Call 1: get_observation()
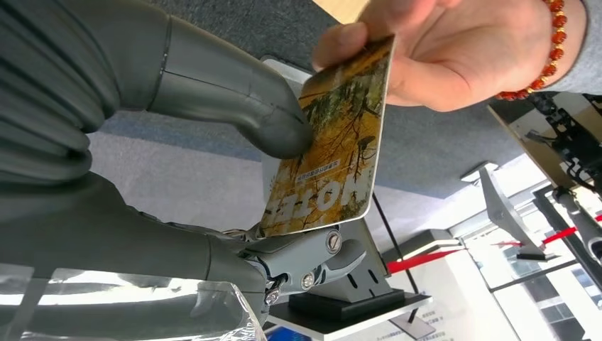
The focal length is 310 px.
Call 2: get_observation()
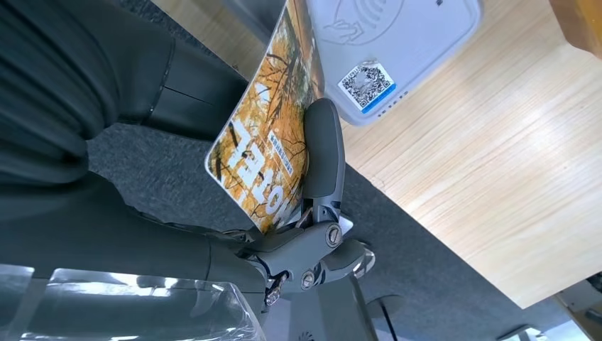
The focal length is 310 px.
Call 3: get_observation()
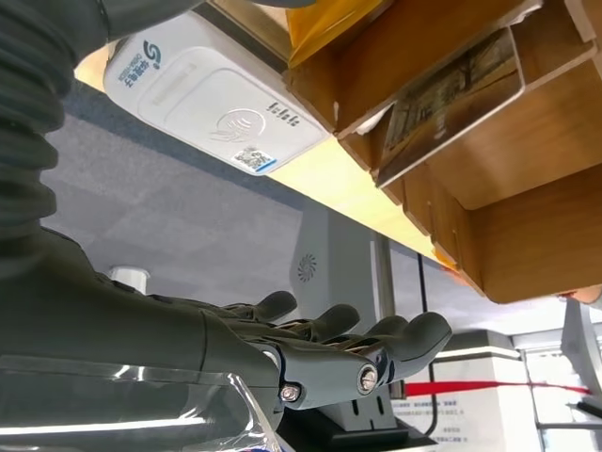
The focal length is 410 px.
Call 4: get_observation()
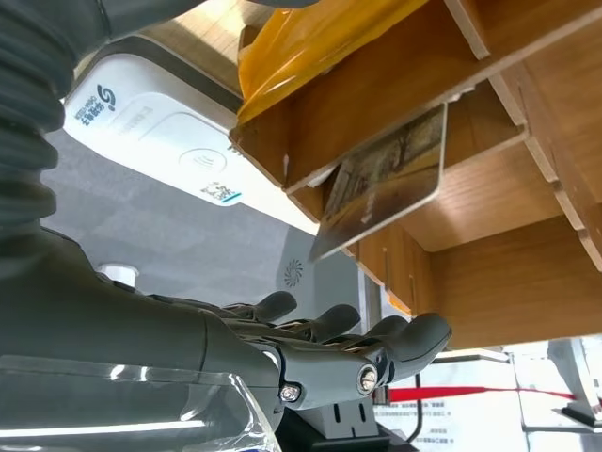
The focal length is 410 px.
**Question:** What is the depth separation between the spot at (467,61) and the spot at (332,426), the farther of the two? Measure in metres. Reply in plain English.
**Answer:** The spot at (332,426) is 0.94 m farther back.

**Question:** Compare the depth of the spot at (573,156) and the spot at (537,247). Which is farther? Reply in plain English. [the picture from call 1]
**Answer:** The spot at (537,247) is farther.

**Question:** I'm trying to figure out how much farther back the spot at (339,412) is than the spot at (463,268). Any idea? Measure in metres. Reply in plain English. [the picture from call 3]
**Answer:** The spot at (339,412) is farther by 0.84 m.

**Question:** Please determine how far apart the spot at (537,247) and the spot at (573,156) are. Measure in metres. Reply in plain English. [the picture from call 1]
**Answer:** Close to 1.82 m.

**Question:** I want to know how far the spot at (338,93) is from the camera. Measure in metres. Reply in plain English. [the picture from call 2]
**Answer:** 0.16 m.

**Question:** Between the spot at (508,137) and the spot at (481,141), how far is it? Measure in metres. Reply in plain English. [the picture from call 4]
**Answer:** That's roughly 0.01 m.

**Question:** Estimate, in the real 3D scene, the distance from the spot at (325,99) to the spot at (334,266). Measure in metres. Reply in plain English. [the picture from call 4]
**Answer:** Approximately 1.20 m.

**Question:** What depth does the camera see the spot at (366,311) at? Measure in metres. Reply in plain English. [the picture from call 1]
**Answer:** About 0.92 m from the camera.

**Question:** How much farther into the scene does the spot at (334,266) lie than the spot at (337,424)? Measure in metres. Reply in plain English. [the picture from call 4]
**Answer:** By about 0.29 m.

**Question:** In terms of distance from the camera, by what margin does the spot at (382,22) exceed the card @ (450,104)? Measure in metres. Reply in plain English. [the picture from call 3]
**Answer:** Roughly 0.05 m farther from the camera.

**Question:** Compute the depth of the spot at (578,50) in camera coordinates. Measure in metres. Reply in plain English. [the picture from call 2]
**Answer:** Looks like 0.19 m.

